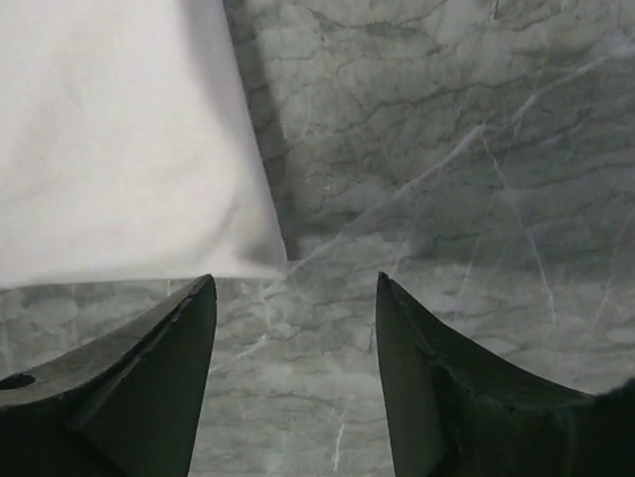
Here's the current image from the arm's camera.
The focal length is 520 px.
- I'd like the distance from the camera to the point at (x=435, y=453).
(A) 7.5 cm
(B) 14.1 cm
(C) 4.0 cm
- A
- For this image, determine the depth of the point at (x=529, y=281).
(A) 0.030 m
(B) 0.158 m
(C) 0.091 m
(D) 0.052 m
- B
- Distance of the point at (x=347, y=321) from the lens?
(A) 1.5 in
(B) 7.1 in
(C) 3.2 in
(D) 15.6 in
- B
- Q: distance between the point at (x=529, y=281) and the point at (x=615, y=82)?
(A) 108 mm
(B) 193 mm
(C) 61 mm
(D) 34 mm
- C
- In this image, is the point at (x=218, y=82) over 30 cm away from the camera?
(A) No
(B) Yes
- A
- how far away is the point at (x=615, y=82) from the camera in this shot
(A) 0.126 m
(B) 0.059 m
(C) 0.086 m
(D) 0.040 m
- A
